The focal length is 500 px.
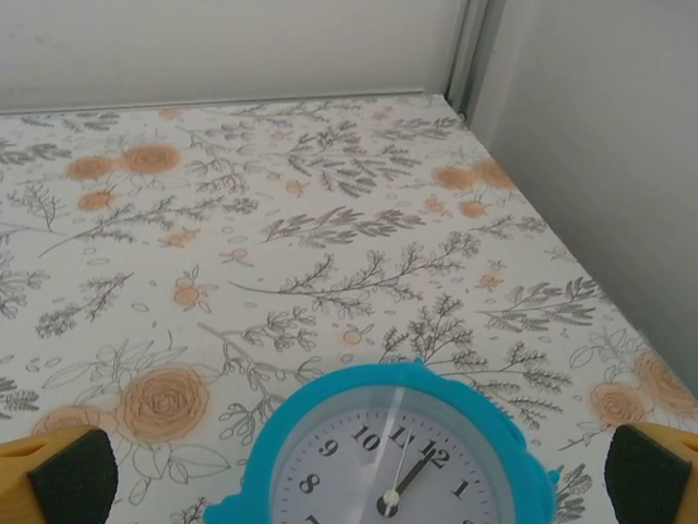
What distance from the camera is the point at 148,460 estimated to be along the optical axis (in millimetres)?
210

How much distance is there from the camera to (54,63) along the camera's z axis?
0.42 m

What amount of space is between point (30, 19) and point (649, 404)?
505 millimetres

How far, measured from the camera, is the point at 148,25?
42.0cm

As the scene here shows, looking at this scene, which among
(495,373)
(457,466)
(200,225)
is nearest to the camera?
(457,466)

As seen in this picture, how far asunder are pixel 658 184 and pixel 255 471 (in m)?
0.34

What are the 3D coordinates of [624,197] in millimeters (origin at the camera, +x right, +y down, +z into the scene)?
(214, -50, 380)

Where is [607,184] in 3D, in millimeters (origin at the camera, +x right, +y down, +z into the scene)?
(208, -62, 394)

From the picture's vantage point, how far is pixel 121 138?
380 millimetres

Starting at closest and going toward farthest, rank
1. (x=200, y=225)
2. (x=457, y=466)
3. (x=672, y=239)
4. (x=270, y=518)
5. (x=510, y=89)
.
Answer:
1. (x=270, y=518)
2. (x=457, y=466)
3. (x=200, y=225)
4. (x=672, y=239)
5. (x=510, y=89)

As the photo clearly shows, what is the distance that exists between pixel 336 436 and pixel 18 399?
14.7cm

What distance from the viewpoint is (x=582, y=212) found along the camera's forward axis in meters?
0.43

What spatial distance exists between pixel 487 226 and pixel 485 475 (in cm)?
19.5

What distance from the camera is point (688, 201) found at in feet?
1.08

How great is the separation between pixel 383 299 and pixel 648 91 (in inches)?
9.70

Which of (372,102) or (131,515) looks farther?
(372,102)

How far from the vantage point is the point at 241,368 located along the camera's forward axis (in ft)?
0.81

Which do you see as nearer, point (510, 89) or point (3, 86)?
point (3, 86)

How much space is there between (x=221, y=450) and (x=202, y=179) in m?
0.20

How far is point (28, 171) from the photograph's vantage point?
34.1cm

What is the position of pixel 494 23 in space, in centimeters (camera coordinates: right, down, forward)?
(13.4, -21.9, 45.5)

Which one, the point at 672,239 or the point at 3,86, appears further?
the point at 3,86

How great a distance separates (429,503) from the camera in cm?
18.1
